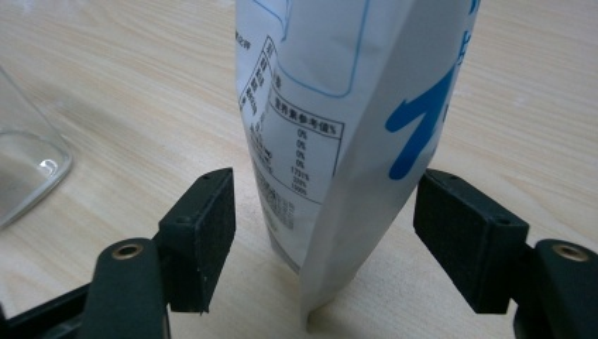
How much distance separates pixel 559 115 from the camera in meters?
0.229

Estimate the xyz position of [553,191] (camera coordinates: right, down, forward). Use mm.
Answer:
(157, 14, 187)

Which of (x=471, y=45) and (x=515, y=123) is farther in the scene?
(x=471, y=45)

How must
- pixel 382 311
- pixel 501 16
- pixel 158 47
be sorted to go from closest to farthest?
1. pixel 382 311
2. pixel 158 47
3. pixel 501 16

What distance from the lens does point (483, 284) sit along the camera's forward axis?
0.231ft

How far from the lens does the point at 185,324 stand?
0.137 meters

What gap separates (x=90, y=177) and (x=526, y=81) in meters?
0.331

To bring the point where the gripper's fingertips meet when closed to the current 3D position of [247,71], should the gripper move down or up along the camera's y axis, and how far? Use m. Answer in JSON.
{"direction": "up", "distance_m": 0.027}

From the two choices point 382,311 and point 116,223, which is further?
point 116,223

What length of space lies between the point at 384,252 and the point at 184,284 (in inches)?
4.62

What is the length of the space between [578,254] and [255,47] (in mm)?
78

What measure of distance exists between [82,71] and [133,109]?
0.224 feet

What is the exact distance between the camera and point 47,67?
0.795 ft

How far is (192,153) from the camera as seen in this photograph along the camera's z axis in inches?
7.67

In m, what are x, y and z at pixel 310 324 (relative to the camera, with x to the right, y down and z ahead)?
(0.006, 0.070, 0.139)

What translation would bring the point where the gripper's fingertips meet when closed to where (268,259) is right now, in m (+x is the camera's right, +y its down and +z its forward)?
(-0.024, 0.039, 0.044)

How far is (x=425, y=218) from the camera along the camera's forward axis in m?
0.093

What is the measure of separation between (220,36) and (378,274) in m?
0.241

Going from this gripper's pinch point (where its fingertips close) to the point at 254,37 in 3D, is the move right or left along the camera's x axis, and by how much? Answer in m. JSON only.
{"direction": "left", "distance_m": 0.017}

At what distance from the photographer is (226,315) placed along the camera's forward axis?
0.140 meters

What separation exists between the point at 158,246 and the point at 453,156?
190 mm

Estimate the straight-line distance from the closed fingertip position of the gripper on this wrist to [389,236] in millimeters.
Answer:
74

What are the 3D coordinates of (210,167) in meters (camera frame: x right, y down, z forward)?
(-0.054, -0.001, 0.189)

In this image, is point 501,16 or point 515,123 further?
point 501,16

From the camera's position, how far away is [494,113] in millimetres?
227

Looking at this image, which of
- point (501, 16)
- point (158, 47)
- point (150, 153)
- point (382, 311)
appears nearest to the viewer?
point (382, 311)

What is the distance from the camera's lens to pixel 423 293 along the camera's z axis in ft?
0.488
